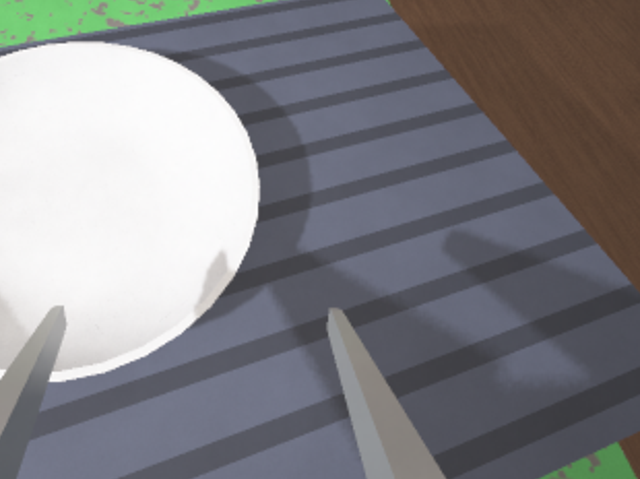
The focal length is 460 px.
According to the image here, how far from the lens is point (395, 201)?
0.245 m

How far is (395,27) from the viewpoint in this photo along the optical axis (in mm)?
307

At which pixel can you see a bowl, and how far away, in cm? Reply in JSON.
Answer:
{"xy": [58, 209], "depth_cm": 18.7}

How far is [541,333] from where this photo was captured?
23.5cm

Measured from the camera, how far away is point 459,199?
25.6 centimetres

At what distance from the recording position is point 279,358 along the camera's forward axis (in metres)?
0.196

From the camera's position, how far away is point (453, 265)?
0.238 meters

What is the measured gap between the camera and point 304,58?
0.274m

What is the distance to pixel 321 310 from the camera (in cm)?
21.0

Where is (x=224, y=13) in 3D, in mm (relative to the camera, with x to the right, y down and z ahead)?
(-60, -146, 275)
